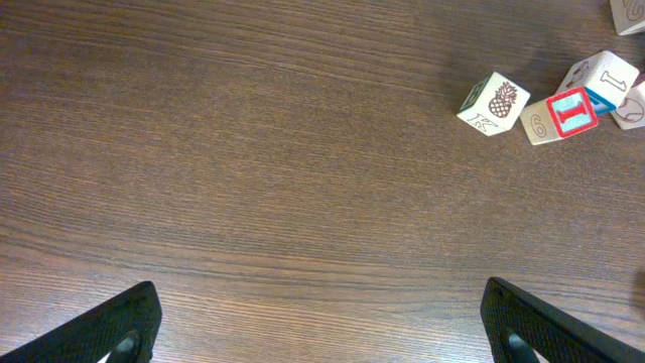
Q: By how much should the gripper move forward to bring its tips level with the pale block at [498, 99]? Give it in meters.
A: Approximately 0.156m
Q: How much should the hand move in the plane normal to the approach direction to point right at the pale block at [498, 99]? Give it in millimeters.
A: 121mm to the right, 25mm up
